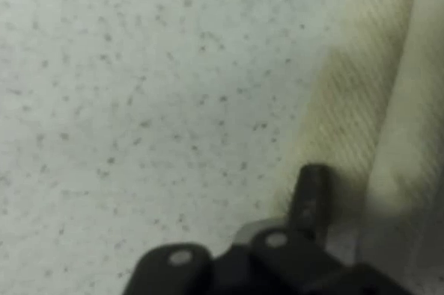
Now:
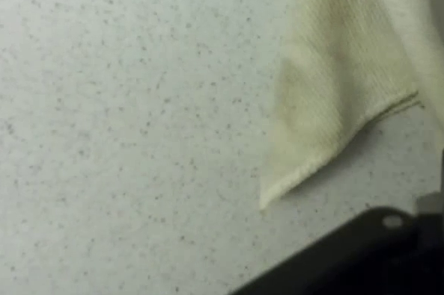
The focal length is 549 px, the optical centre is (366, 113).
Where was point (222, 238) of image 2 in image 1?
out of view
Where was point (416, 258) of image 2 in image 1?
on the gripper
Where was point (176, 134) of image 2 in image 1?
[156, 179]
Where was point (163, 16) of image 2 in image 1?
out of view
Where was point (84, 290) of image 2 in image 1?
out of view
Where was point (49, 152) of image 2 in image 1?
out of view
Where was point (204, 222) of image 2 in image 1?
out of view
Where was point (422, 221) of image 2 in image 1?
on the gripper
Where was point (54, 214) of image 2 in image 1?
out of view
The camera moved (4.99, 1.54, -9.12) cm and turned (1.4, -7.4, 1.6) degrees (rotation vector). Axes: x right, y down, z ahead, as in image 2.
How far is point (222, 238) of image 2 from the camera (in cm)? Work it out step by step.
Same point in image 1: out of view, so can't triangulate
Depth ≈ 27.7 cm
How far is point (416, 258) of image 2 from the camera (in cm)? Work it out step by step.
Same point in image 1: it moves with the camera, so can't triangulate
Depth ≈ 12.1 cm
